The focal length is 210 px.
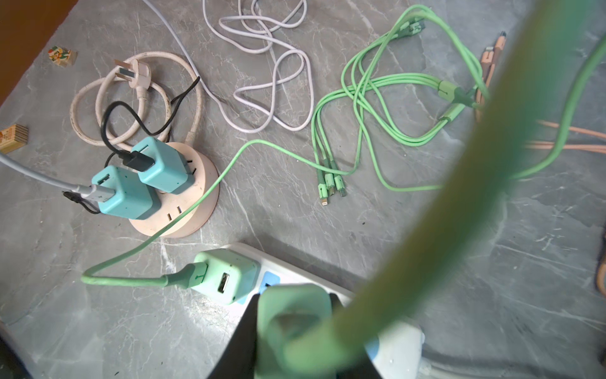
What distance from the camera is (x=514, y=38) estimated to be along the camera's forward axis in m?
0.229

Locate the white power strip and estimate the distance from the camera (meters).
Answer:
(403, 344), 0.161 meters

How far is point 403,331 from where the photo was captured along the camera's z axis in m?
0.164

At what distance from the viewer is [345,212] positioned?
0.726 ft

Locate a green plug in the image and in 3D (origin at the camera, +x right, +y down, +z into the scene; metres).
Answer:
(295,303), at (0.000, 0.039, 0.073)

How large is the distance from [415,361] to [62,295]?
38.6 cm

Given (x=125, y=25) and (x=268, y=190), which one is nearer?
(x=268, y=190)

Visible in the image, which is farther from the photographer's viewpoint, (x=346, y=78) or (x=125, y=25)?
(x=125, y=25)

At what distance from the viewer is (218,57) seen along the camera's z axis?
306 mm

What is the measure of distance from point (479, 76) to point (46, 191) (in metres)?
0.568

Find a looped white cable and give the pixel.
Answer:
(275, 84)

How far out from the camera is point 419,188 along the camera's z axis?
0.213m

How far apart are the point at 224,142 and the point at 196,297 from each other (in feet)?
0.553

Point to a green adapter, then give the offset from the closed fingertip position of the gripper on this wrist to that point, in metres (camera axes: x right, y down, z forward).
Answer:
(226, 277), offset (-0.049, 0.014, 0.059)

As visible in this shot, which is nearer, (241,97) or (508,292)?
(508,292)

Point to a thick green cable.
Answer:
[459,196]

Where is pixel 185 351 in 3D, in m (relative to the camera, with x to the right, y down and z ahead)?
(-0.112, 0.160, 0.217)

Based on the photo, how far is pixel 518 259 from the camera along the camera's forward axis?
0.608 ft

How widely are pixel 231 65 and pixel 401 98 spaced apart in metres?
0.226

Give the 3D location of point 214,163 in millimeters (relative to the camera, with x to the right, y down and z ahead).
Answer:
(-100, -22, 264)

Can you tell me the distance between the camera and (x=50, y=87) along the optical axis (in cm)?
35.9

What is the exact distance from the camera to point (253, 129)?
24.1 cm

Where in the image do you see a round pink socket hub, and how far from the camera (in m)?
(196, 213), 0.225 m
